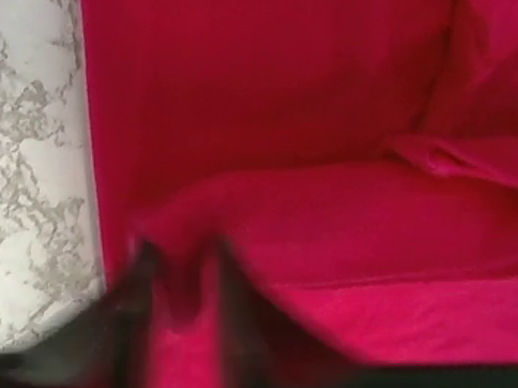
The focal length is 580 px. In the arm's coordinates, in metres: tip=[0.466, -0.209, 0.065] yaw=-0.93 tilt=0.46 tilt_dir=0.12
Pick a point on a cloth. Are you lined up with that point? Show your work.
Cloth: at (368, 35)
Spot straight below the gripper: (152, 176)
Offset right in the picture ~ 0.070 m
Offset up in the picture ~ 0.042 m
Picture right, in the arm's axes = (cos(yaw), sin(yaw)) = (cos(-0.93), sin(-0.93)) = (0.598, -0.802)
Picture up, in the arm's axes = (-sin(yaw), cos(yaw)) = (0.802, 0.598)
Move = offset right * picture right + offset up * picture up = 0.070 * (0.598, -0.802) + 0.042 * (0.802, 0.598) = (0.076, -0.031) m
Target = tip + move = (0.466, -0.209) + (0.076, -0.031) = (0.542, -0.240) m
Distance to move = sqrt(0.076**2 + (-0.031)**2) = 0.082 m
Lined up (within 0.02 m)? 0.082 >= 0.02, so no
